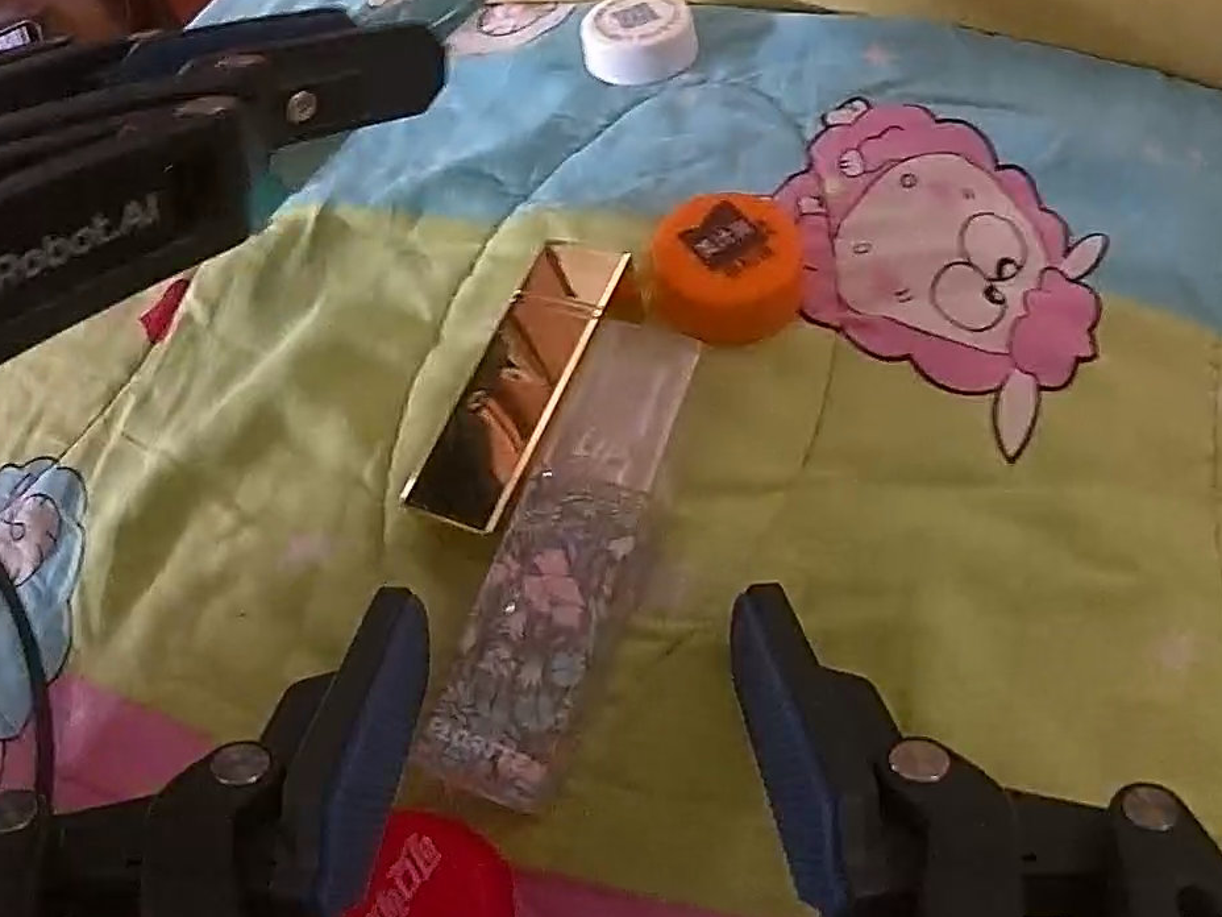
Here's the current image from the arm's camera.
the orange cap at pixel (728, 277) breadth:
28 millimeters
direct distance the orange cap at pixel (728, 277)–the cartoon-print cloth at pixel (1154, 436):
89 millimeters
